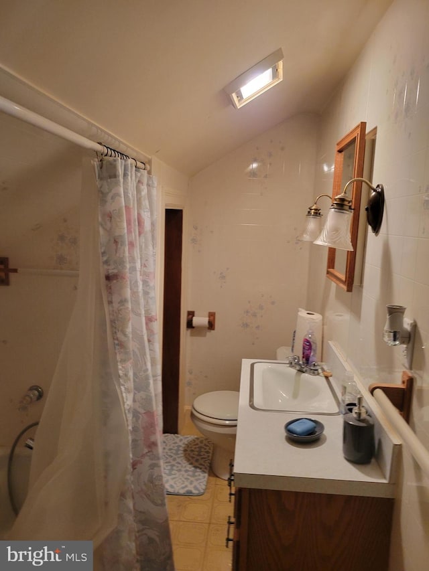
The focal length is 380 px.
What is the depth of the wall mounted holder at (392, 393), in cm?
99.3
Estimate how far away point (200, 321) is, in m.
2.795
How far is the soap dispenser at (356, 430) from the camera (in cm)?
113.6
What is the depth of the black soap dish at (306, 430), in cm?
124.0
